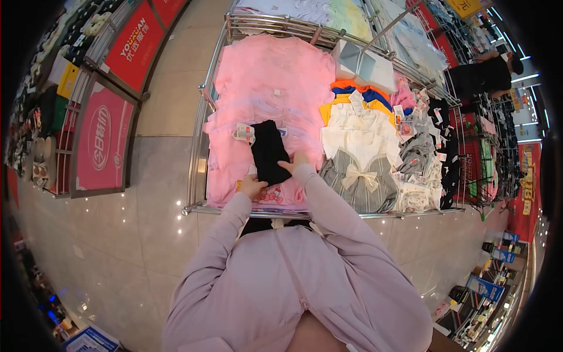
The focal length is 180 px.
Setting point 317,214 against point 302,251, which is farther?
point 317,214

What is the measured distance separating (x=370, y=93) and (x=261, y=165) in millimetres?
553

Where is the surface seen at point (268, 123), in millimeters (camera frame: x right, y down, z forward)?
(-40, -173, 565)

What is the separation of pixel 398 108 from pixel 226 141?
2.500ft

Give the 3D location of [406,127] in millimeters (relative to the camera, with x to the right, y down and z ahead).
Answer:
(571, -224, 649)

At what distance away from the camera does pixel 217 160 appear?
55.9cm

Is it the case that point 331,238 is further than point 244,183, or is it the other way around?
point 244,183

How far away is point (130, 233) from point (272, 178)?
1530mm

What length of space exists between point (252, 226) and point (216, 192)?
0.732m

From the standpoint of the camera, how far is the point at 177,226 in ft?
4.239

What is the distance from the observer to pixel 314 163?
1.951 feet

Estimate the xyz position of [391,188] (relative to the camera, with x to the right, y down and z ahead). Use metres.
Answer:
(0.460, 0.046, 0.652)

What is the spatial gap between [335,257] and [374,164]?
47.1 cm

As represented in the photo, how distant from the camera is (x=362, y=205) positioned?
654 millimetres

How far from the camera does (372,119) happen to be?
646mm

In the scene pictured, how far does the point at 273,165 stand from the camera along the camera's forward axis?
571 millimetres

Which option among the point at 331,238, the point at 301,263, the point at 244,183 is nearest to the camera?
the point at 301,263

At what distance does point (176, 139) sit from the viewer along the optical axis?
52.02 inches

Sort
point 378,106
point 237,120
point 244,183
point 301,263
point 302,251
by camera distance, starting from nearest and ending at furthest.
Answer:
point 301,263 → point 302,251 → point 244,183 → point 237,120 → point 378,106

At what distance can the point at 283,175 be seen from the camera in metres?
0.596

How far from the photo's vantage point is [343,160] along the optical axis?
2.072 ft

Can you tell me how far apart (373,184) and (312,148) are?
0.296 metres
